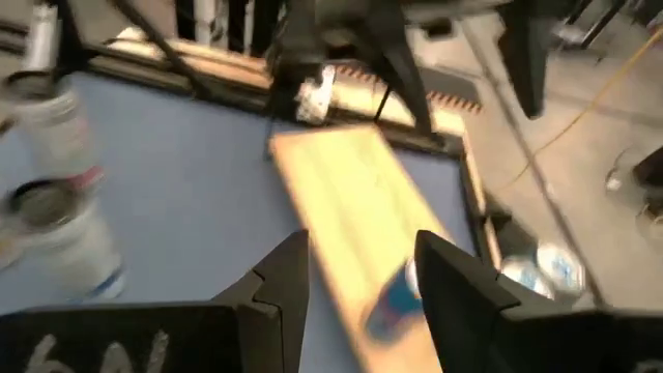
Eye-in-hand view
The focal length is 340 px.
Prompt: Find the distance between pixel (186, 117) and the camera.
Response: 571mm

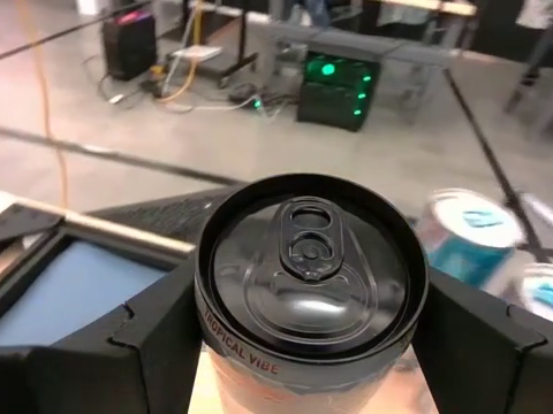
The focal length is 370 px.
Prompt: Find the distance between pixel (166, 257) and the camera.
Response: 370mm

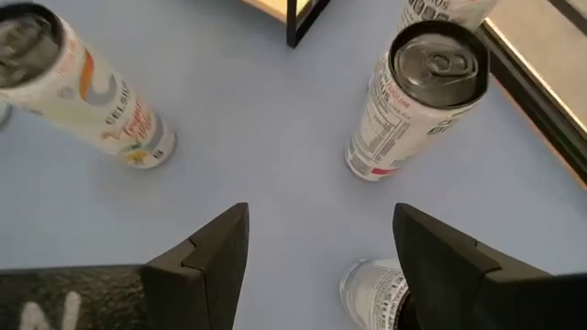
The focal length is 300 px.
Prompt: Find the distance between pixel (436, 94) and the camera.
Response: 152mm

